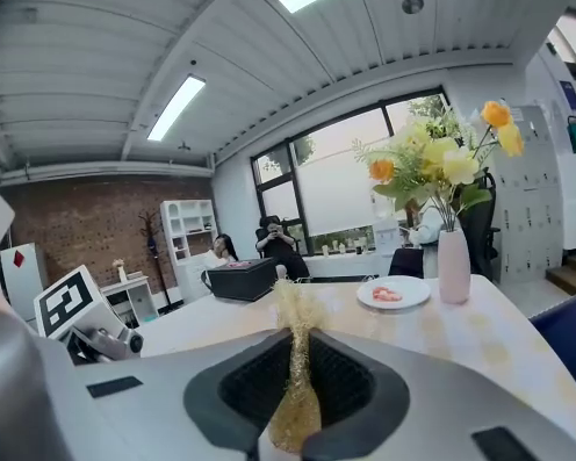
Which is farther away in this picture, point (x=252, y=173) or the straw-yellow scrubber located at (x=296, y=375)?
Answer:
My answer is point (x=252, y=173).
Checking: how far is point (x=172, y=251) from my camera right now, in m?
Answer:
Somewhere near 2.80 m.
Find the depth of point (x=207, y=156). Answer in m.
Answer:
Point (x=207, y=156) sits about 3.46 m away.
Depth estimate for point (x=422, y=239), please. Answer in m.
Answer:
Maybe 0.94 m.
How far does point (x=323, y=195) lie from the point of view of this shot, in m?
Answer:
Its depth is about 2.83 m.
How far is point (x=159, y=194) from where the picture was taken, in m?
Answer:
Around 2.84 m.
